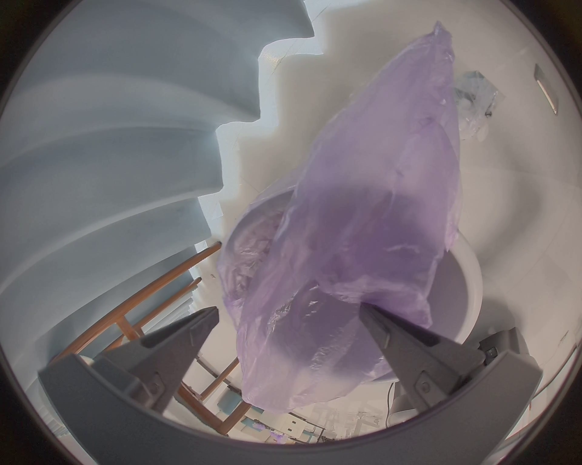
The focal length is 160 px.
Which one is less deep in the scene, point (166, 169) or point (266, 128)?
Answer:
Point (166, 169)
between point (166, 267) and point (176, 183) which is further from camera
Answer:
Point (166, 267)
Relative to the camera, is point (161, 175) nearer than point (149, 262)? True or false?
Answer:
True
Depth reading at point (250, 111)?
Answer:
24.9 centimeters
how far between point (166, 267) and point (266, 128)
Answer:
45.3 centimeters
